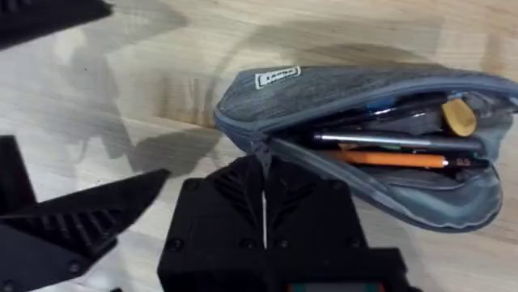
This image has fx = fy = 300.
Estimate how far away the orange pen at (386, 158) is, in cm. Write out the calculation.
True size: about 9.1 cm
Edge pixels: (332, 156), (447, 162)
Size in the image = sqrt((447 - 332)^2 + (162 - 156)^2) = 115 px
Depth = focal length * true size / size in the image = 300 * 9.1 / 115 = 23.7 cm
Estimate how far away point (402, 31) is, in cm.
25.9
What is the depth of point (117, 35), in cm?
28.7
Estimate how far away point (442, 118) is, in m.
0.238
